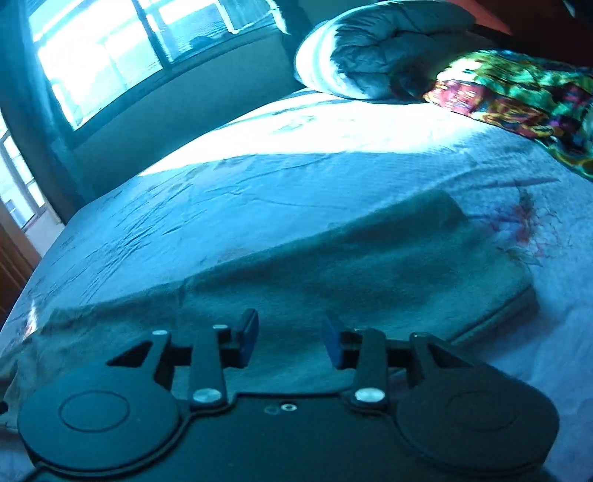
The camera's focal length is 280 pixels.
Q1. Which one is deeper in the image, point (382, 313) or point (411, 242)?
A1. point (411, 242)

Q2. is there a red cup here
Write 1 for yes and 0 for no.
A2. 0

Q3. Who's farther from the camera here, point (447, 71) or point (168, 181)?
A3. point (168, 181)

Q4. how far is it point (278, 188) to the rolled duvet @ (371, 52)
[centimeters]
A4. 47

